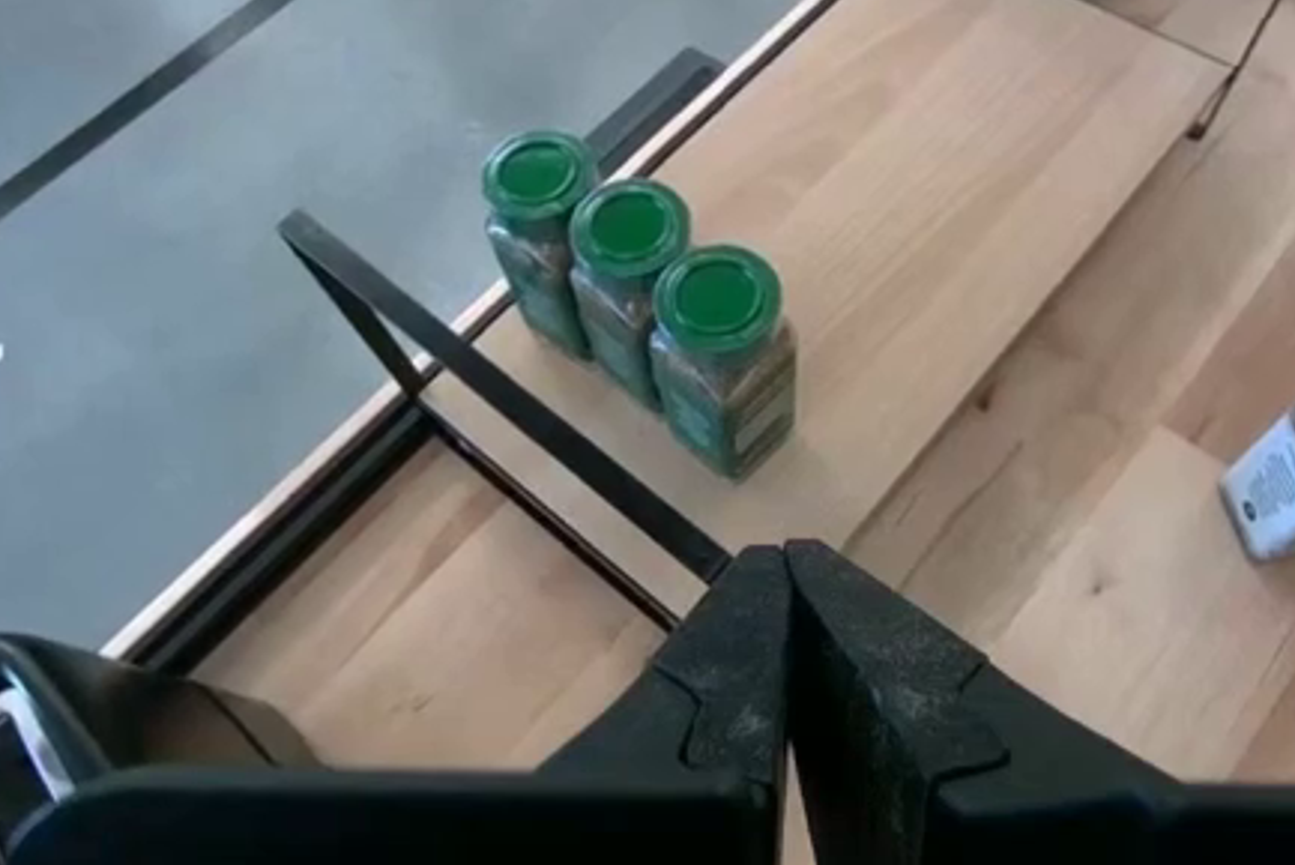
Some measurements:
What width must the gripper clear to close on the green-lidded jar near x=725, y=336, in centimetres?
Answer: 5.2
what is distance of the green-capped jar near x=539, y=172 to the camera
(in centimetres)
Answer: 36.5
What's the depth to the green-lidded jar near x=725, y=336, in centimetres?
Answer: 32.5
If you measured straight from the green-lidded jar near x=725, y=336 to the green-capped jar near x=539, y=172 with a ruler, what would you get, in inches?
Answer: 4.0
